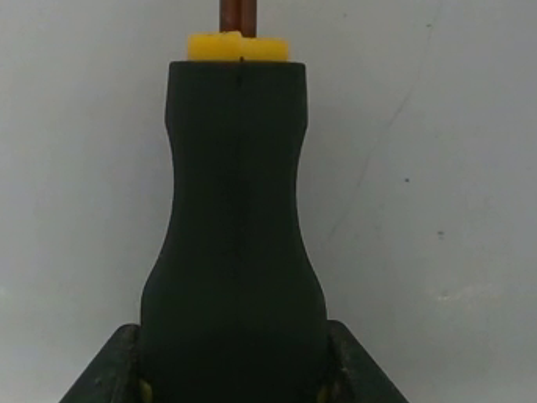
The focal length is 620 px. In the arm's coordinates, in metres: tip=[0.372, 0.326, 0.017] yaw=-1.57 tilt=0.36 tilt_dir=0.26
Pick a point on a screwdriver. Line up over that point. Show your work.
Screwdriver: at (237, 210)
Spot straight below the gripper: (231, 356)
Error right in the image ≈ 0.002 m
Error up in the image ≈ 0.028 m
Image right, in the arm's axes = (cos(yaw), sin(yaw)) = (cos(-1.57), sin(-1.57)) = (0.001, -1.000)
Image up, in the arm's axes = (-sin(yaw), cos(yaw)) = (1.000, 0.001)
Move = error right × image right + error up × image up = 0.002 × (0.001, -1.000) + 0.028 × (1.000, 0.001) = (0.028, -0.002) m
New position = tip + move = (0.372, 0.326) + (0.028, -0.002) = (0.400, 0.324) m
Distance to move = √(0.028² + (-0.002)²) = 0.028 m
Lined up to begin with (within 0.02 m)? 0.028 ≥ 0.02, so no
